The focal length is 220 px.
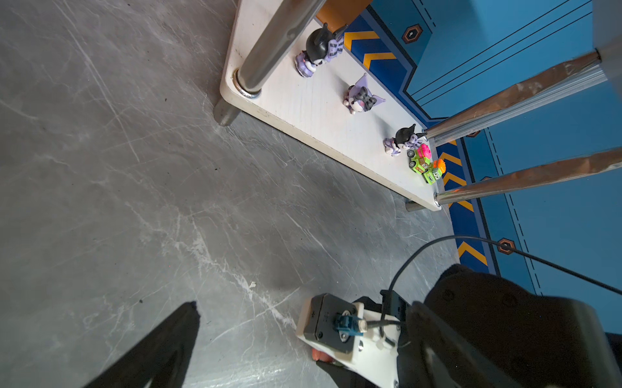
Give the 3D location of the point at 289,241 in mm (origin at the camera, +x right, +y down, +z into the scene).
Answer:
(-18, 61, 280)

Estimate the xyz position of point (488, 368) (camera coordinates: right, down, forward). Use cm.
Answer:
(5.2, 4.7, 6.1)

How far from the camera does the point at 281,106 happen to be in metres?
0.24

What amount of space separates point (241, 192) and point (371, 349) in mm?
195

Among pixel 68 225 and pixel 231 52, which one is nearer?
pixel 68 225

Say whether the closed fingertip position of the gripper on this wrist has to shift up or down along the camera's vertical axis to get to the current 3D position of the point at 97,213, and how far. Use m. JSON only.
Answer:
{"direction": "up", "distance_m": 0.034}

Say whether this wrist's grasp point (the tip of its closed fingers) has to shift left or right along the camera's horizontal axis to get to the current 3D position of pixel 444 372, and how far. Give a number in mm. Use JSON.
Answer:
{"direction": "right", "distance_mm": 51}

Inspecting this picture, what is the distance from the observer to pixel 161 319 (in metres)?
0.18

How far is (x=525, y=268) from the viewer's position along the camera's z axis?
0.62 metres

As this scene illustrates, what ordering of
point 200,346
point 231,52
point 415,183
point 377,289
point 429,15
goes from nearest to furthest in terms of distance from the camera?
point 200,346 < point 231,52 < point 377,289 < point 415,183 < point 429,15

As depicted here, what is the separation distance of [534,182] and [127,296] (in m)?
0.57

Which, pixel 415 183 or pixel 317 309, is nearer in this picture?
pixel 317 309

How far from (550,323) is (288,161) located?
27.1cm

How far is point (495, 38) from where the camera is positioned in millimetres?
548

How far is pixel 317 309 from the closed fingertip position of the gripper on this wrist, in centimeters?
8.8

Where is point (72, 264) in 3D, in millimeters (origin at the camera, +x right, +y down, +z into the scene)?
(-165, 50, 156)

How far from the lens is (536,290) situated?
598 millimetres

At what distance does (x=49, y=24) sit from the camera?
180mm

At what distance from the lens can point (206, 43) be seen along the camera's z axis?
27.3 cm

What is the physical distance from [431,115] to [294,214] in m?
0.76

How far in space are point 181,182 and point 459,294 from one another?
0.24 m

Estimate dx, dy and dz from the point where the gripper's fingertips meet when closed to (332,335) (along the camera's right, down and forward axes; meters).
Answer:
(0.023, 0.053, 0.073)

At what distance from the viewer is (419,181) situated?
17.39 inches

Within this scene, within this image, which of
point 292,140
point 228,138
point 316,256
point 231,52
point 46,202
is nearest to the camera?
point 46,202

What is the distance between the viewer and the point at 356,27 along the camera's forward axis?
20.79 inches

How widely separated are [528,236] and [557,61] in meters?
0.46

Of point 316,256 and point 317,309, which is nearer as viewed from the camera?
point 317,309
